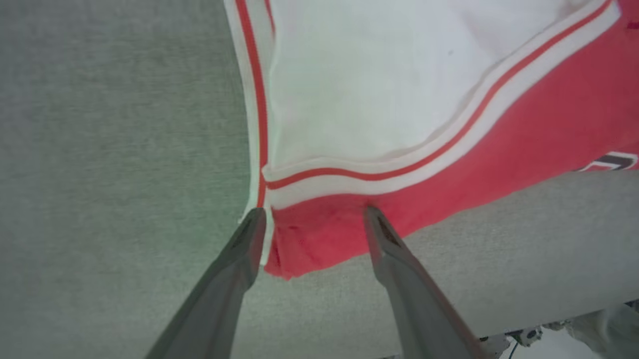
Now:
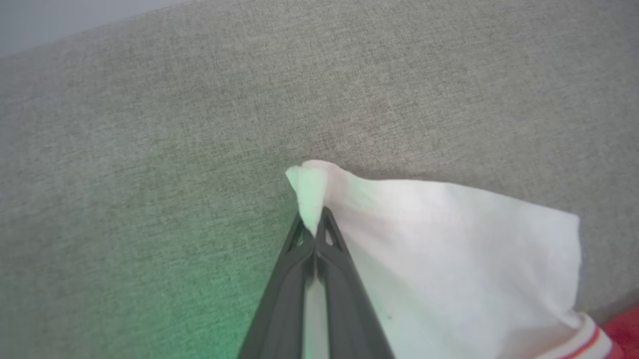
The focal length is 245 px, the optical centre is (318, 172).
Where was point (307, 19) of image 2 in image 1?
out of view
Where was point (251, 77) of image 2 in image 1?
out of view
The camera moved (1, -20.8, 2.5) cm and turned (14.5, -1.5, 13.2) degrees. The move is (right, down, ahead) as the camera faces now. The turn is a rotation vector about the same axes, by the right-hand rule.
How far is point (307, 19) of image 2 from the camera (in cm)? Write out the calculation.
In image 1: out of view, so can't triangulate
Estimated depth ≈ 12.3 cm
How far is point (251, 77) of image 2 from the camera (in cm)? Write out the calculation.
In image 1: out of view, so can't triangulate
Estimated depth ≈ 11.4 cm
